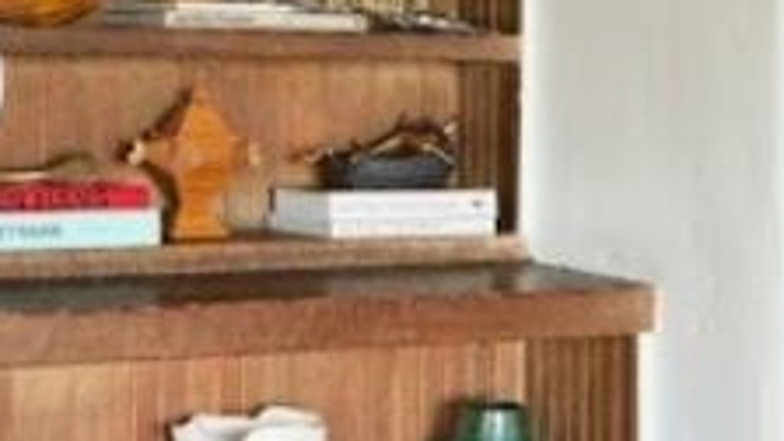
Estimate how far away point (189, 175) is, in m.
3.28
